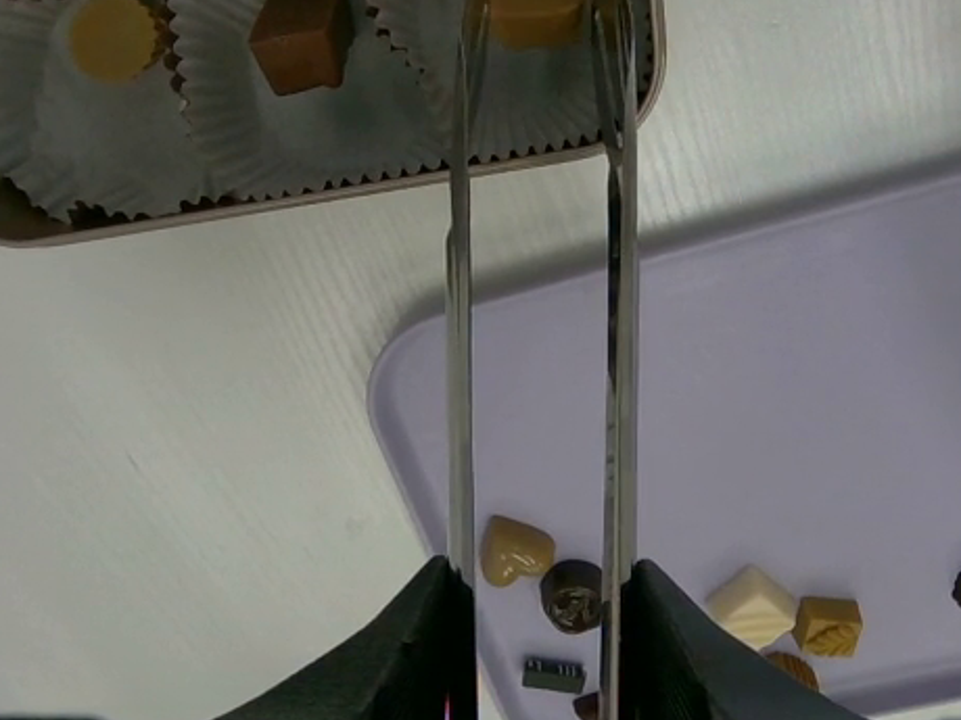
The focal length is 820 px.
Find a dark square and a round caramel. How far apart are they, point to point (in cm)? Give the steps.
Dark square: at (299, 32), depth ≈ 20.2 cm
Round caramel: at (109, 34), depth ≈ 21.8 cm
Gap across the image ≈ 5.7 cm
Depth gap = 21.8 - 20.2 = 1.6 cm
Straight-line distance = √(gap across the image² + depth gap²) = √(5.7² + 1.6²) = 5.9 cm
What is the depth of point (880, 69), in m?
0.24
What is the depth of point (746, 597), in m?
0.32
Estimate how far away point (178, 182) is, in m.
0.24
